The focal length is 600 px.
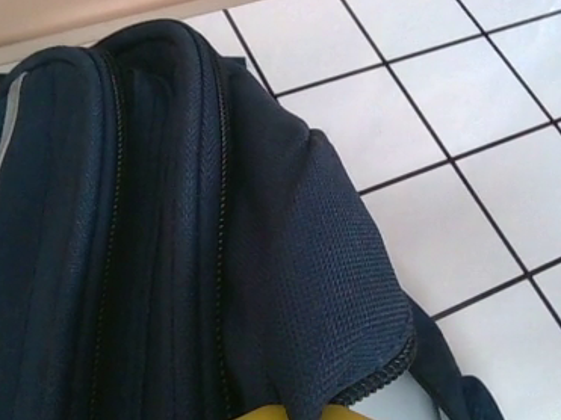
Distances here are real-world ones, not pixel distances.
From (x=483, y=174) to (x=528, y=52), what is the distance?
0.141 meters

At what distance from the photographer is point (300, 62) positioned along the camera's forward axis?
1.557ft

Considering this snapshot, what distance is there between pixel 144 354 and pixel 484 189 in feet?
1.178

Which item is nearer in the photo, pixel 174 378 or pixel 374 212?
pixel 174 378

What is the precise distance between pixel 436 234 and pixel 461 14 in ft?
0.731

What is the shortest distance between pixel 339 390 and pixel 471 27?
49.2 cm

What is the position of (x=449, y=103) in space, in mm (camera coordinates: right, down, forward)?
(133, -84, 468)

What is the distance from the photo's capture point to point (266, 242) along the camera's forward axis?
0.354ft

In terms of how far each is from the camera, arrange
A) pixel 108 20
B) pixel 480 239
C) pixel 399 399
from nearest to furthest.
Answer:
pixel 399 399
pixel 480 239
pixel 108 20

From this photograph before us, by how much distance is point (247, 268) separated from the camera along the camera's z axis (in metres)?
0.115

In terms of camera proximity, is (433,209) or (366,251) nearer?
(366,251)

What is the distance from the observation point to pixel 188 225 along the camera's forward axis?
0.123 metres

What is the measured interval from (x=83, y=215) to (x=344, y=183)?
0.209 feet

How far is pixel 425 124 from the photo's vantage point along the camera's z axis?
1.502ft

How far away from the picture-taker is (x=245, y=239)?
11.9cm

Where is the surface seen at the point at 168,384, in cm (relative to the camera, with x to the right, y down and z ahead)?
(-2.1, 3.3, 11.3)

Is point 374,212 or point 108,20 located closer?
point 374,212

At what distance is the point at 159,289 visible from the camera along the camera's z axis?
12.3 cm

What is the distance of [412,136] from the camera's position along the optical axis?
449 millimetres

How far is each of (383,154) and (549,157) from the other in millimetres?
131

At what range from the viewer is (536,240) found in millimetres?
414

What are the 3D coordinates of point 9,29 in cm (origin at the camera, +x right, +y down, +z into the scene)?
(-21.1, -14.1, 47.0)

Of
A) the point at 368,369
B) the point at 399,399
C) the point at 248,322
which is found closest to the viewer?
the point at 368,369
